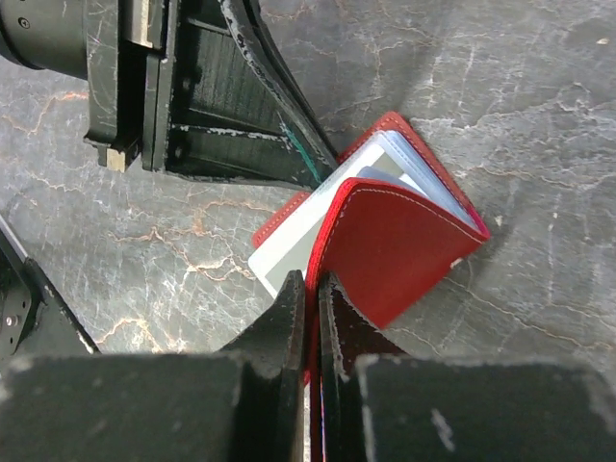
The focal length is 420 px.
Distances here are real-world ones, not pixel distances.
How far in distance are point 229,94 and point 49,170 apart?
310 mm

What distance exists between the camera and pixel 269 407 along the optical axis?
4.7 centimetres

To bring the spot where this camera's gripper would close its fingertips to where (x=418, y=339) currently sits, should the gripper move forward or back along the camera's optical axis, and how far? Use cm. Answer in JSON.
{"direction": "forward", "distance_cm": 3.4}

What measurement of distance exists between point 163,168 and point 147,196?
142 millimetres

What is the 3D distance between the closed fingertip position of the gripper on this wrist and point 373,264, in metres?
0.027

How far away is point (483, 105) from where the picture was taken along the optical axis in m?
0.175

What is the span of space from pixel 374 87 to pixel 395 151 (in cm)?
4.7

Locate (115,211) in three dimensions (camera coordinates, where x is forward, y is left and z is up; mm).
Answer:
(328, 150, 15)

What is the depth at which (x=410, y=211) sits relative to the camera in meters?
0.156

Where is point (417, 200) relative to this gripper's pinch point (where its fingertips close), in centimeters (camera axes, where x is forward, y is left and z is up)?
(0.8, -3.9, 2.9)

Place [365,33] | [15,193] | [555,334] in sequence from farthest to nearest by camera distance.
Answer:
[15,193] → [365,33] → [555,334]

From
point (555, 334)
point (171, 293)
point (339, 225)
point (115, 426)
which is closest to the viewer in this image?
point (115, 426)

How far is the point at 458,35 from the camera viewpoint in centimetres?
18.3

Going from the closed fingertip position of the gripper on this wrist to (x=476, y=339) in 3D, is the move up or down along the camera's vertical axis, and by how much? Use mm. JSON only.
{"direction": "down", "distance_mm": 27}

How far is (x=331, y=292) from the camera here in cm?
11.8

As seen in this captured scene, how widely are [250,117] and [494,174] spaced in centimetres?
10.4

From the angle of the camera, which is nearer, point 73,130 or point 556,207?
point 556,207

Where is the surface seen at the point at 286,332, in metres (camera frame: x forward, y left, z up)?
(0.090, 0.005, -0.022)

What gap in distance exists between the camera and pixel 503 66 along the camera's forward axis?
6.74 inches

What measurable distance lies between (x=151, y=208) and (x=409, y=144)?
0.650ft

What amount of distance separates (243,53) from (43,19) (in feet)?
0.228

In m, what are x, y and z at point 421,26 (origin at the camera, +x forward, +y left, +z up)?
(0.193, -0.053, 0.096)

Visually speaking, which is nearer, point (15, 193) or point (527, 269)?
point (527, 269)

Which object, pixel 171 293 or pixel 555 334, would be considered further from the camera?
pixel 171 293

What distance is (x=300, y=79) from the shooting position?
23.2 cm

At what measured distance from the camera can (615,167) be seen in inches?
5.77

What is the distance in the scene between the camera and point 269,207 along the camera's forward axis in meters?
0.238
